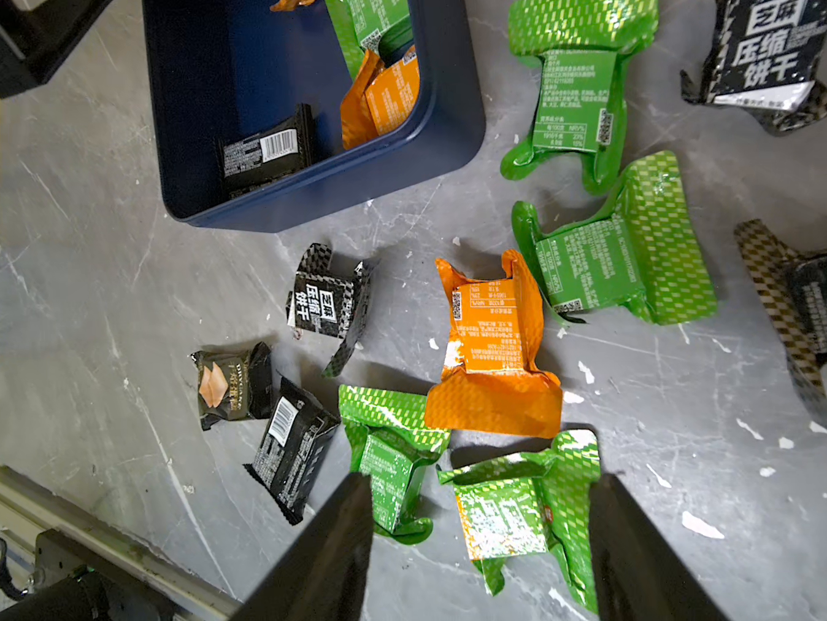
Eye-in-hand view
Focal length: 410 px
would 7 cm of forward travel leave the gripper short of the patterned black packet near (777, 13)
Yes.
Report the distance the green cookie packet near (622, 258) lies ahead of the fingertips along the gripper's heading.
The green cookie packet near (622, 258) is 3.9 in ahead.
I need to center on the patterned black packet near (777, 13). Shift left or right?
Right, that's it.
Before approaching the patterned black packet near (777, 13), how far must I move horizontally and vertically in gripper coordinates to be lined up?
The in-plane displacement from the gripper axis to the patterned black packet near (777, 13) amounts to 4.2 in right and 3.7 in up.
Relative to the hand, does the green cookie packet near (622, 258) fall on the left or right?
It's right for the green cookie packet near (622, 258).
